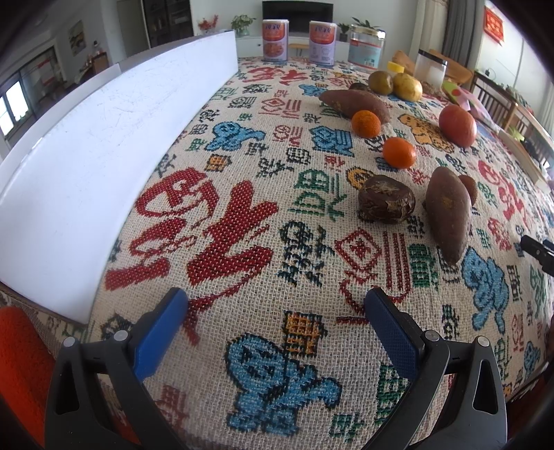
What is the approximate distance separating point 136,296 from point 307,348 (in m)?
0.104

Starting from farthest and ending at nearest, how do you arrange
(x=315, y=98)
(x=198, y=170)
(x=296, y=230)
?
(x=315, y=98) > (x=198, y=170) > (x=296, y=230)

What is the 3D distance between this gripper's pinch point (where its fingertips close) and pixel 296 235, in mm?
34

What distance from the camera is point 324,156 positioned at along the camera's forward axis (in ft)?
0.573

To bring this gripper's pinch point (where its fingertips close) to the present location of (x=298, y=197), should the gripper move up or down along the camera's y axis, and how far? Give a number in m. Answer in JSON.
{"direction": "up", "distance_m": 0.057}

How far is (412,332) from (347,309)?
0.142ft

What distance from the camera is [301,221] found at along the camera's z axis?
13.7 centimetres

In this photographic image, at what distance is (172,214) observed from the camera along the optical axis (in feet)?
0.468

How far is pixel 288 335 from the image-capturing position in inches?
3.88

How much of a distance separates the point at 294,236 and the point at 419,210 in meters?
0.104

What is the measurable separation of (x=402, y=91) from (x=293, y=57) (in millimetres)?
324

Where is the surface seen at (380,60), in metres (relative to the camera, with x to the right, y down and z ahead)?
(0.261, -0.415, 0.354)

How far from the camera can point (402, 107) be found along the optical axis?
0.261 m

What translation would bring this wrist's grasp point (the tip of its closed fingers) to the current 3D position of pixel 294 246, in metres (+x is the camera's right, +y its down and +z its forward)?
(0.013, -0.024, -0.003)

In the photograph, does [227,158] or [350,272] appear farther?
[227,158]

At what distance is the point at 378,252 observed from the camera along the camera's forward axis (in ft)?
0.403

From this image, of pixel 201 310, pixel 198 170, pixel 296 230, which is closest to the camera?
pixel 201 310

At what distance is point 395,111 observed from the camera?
9.71 inches

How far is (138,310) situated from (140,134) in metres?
0.136

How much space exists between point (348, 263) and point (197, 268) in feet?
0.292

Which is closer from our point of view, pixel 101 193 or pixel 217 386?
pixel 217 386

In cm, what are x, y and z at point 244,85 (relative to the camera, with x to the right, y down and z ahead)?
(-4.7, -23.3, 28.9)

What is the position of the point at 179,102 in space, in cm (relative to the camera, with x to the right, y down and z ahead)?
(-10.3, -13.8, 18.6)

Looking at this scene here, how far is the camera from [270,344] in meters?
0.096

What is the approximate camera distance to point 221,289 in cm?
11.3

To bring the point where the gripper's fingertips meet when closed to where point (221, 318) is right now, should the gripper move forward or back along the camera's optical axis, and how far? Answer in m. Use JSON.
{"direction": "back", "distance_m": 0.027}

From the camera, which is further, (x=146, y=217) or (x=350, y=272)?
(x=146, y=217)
